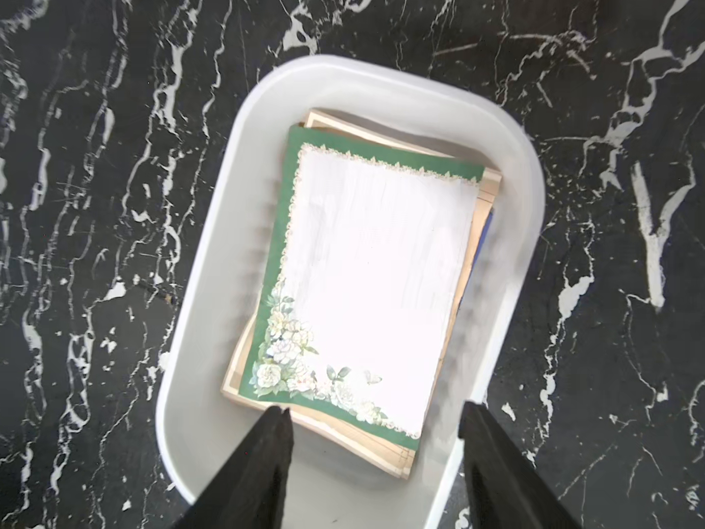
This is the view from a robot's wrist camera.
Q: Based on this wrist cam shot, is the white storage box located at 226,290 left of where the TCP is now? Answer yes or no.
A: Yes
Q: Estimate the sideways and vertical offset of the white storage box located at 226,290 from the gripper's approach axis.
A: It's 9.3 cm to the left and 3.7 cm down in the gripper's frame.
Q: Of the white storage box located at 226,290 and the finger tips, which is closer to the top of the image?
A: The white storage box located at 226,290 is nearer the top of the image than the finger tips.
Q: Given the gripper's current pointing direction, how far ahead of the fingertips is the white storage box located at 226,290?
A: I'd say 10.7 cm.
